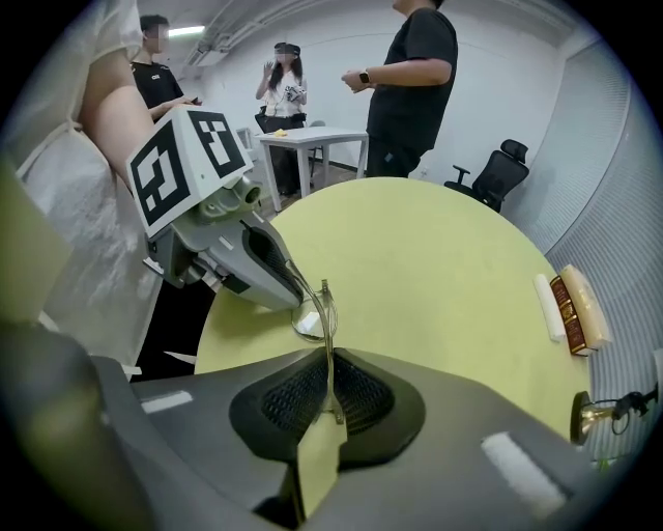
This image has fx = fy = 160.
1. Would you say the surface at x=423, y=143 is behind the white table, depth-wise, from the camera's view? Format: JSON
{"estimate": false}
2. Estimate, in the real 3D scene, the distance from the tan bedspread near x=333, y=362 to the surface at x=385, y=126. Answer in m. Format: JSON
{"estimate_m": null}
